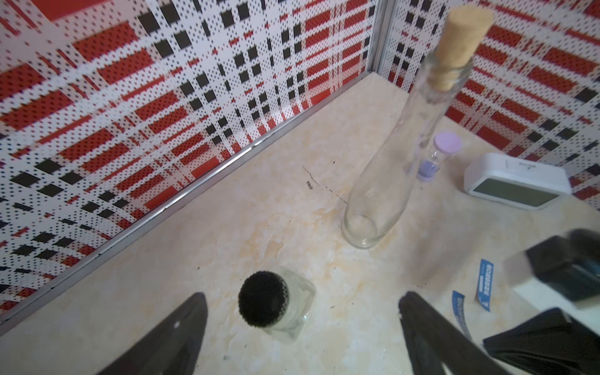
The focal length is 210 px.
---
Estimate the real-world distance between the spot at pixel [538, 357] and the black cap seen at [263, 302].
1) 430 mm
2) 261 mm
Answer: 2) 261 mm
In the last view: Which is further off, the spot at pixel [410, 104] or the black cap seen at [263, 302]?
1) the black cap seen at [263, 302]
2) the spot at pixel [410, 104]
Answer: 2) the spot at pixel [410, 104]
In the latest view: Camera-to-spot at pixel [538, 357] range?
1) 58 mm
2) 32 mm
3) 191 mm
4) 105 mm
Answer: 3) 191 mm
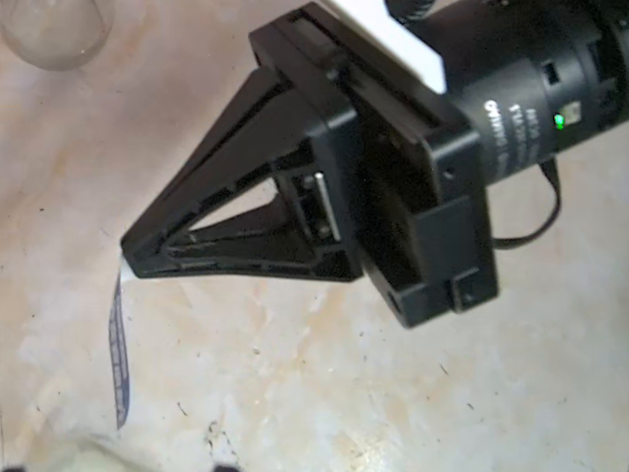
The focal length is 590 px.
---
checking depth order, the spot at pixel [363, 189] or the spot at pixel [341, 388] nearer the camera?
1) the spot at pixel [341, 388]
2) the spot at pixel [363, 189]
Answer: 2) the spot at pixel [363, 189]
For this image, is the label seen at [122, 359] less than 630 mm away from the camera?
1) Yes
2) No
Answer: 1) Yes
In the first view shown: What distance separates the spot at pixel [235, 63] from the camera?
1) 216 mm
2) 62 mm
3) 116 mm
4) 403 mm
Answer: 4) 403 mm
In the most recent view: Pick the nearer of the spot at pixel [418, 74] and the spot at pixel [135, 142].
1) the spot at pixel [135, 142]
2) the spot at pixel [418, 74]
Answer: 2) the spot at pixel [418, 74]
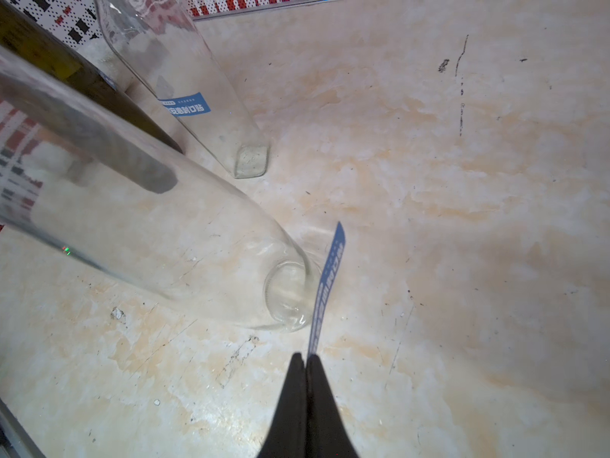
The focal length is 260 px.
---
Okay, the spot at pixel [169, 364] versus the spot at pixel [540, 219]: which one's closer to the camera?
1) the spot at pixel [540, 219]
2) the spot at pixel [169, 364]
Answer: 1) the spot at pixel [540, 219]
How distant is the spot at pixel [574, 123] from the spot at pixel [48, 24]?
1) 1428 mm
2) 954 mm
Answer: 2) 954 mm
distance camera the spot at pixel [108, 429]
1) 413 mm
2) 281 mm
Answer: 2) 281 mm
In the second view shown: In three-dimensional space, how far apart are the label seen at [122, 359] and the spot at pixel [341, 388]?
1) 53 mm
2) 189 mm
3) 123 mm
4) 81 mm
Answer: 3) 123 mm
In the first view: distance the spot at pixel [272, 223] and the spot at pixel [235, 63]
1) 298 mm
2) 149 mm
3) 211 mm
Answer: 1) 298 mm
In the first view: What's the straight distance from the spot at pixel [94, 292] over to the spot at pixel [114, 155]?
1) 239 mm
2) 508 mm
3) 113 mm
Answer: 1) 239 mm
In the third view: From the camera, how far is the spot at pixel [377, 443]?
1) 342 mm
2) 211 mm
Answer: 2) 211 mm
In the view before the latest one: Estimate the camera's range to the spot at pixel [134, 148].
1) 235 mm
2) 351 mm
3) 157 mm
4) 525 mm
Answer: 2) 351 mm
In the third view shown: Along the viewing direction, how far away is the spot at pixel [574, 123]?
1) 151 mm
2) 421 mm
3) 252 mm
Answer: 3) 252 mm
